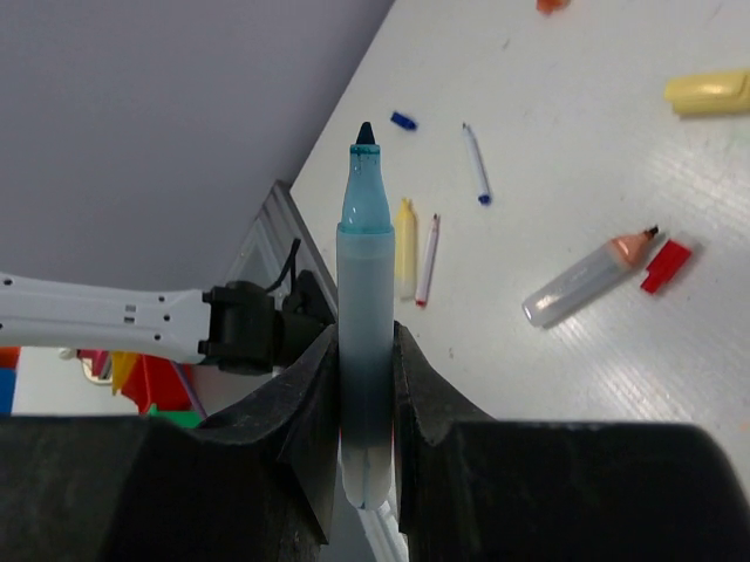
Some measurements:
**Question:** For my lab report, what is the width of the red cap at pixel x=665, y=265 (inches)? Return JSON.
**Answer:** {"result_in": 0.6}

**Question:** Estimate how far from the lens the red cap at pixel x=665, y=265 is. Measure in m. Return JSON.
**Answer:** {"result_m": 0.273}

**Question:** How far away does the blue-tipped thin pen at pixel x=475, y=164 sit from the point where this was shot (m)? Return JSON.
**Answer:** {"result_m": 0.413}

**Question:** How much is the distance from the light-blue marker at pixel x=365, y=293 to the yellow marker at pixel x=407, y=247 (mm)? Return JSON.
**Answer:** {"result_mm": 348}

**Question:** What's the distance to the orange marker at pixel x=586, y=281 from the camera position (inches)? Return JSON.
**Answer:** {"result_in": 12.4}

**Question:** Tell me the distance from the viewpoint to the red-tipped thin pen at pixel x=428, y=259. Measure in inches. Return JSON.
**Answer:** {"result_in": 17.3}

